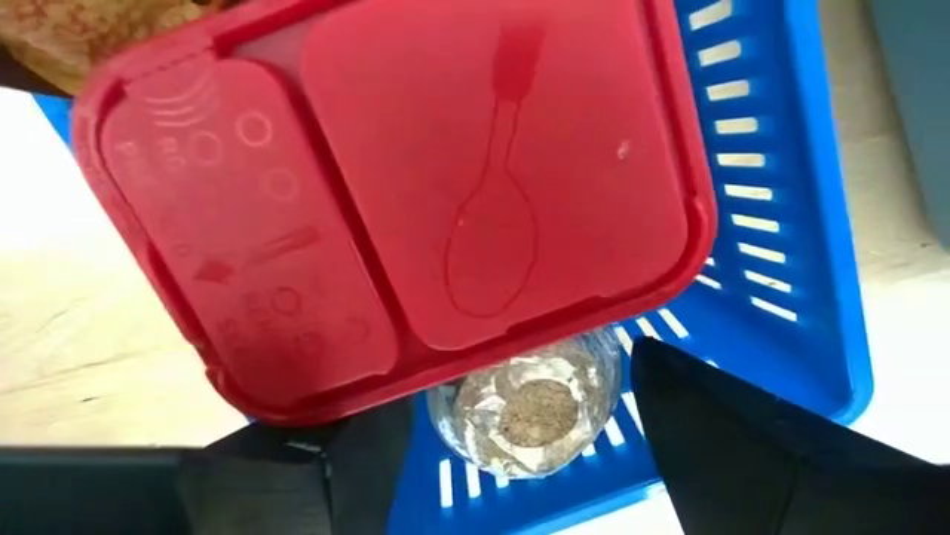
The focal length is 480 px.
The separation between the fingertips and the blue tray at (787,283) measures 56 mm.
Aiming the tool tip at the red tin at (403,195) without moving forward requires 18 mm left and 45 mm up.
The distance separating the small jar at (527,409) from the fingertips is 23 mm.
The red tin at (403,195) lies at roughly 51 mm from the camera.
